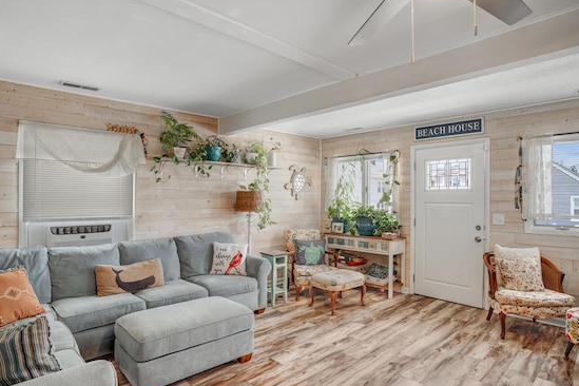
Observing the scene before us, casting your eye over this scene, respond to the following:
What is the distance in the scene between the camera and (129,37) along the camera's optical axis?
2.40m

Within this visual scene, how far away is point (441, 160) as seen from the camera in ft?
15.1

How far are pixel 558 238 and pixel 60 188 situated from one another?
524 centimetres

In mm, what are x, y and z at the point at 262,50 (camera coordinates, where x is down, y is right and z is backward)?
(-1044, -199, -2556)

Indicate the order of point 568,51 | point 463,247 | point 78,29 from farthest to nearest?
point 463,247
point 78,29
point 568,51

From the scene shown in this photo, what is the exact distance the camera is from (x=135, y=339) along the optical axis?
2.39m

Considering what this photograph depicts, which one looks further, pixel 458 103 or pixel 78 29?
pixel 458 103

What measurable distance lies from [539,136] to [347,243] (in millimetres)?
2725

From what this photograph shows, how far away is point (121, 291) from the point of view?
3.25 meters

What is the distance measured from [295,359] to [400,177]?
306cm

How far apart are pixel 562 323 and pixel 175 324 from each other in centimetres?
393

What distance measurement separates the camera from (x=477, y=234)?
167 inches

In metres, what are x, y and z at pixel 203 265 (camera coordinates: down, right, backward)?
(0.85, -1.02, -4.10)

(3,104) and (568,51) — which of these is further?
(3,104)

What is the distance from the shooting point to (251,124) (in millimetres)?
4215

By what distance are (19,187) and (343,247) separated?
397 cm

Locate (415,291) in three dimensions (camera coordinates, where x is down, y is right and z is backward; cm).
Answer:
(139, 177, -483)

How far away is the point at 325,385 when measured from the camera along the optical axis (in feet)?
8.37

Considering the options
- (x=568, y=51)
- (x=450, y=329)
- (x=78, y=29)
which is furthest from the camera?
(x=450, y=329)

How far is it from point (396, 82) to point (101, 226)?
130 inches

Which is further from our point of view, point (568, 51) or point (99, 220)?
point (99, 220)

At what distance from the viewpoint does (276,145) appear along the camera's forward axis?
211 inches

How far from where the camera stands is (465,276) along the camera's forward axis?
171 inches
